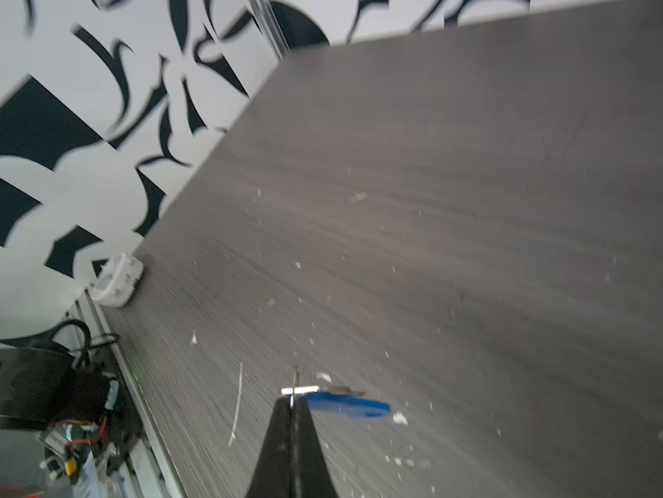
**Question:** closest to cam between the spot at <111, 163> and the spot at <513, 96>?
**Answer:** the spot at <513, 96>

**Question:** How far do you reckon the spot at <187, 384> is from the spot at <111, 163>? A rough figure will do.
**Answer:** 19 inches

**Question:** Depth estimate for the spot at <187, 384>, please. A rough figure will do.
**Answer:** 13 inches

**Question:** The spot at <304, 47> or the spot at <12, 228>: which one is farther away from the camera?
**Answer:** the spot at <304, 47>

**Question:** Between the spot at <404, 452> and the spot at <513, 96>, what's the distance? A rough figure will do.
**Answer:** 15 inches

**Question:** What depth would a depth sensor at the camera report for the spot at <404, 452>? A rough figure will do.
**Answer:** 9 inches

**Question:** What's the depth of the spot at <246, 131> in this frame? A rough figure will do.
**Answer:** 24 inches

